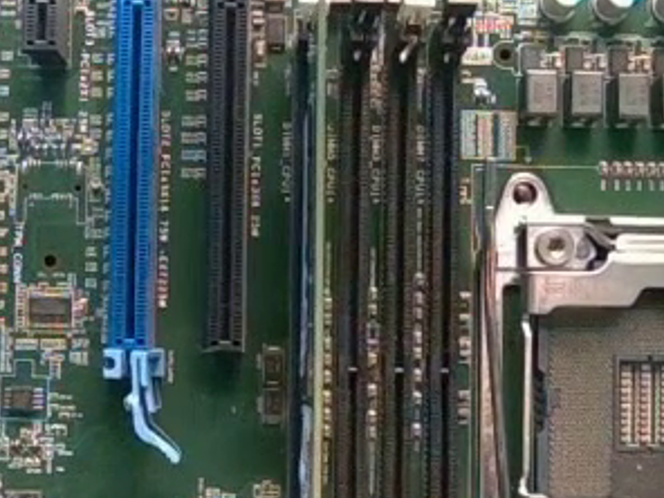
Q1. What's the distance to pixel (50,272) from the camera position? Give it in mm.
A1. 198 millimetres.

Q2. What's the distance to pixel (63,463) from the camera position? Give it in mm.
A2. 193 millimetres.

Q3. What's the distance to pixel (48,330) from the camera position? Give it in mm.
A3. 196 millimetres.

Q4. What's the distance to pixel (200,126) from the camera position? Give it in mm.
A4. 205 millimetres.

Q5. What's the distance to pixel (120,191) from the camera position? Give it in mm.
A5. 193 millimetres.

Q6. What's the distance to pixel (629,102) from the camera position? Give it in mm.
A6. 208 millimetres.

